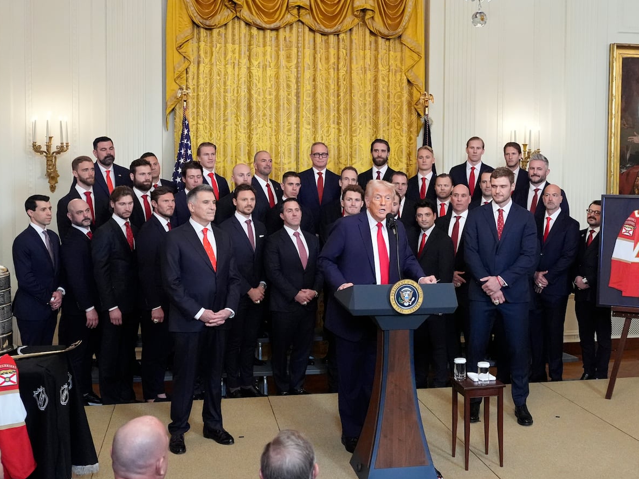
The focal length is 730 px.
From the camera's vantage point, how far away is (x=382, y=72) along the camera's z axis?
27.8 feet

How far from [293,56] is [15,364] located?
18.0ft

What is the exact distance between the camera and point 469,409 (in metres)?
4.57

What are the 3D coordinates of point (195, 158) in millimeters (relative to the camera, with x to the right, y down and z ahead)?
(-1342, -880, 7925)

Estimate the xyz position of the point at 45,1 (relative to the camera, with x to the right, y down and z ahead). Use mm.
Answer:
(-2824, -2457, 7547)

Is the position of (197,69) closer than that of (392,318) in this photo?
No

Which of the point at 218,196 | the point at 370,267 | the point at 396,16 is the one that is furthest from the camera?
the point at 396,16

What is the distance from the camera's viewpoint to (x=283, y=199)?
6.90m

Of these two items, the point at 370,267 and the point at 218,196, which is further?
the point at 218,196

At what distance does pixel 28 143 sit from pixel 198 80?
1900 millimetres

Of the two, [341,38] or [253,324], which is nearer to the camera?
[253,324]

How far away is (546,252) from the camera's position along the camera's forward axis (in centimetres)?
660

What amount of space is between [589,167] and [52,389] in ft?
23.2

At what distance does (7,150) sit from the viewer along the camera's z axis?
7.53 m

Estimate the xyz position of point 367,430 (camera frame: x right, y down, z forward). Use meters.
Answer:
(0.28, 1.11, 4.23)

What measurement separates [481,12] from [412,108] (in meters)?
3.46

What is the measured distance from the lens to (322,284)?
6.14 m

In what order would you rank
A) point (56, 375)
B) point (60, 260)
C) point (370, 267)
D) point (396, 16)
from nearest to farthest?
point (56, 375) → point (370, 267) → point (60, 260) → point (396, 16)

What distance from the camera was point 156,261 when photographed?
5.70 m

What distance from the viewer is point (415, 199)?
6.89 m

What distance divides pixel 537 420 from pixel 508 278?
1073mm

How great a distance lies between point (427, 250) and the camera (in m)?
6.09

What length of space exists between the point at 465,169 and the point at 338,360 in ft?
11.1
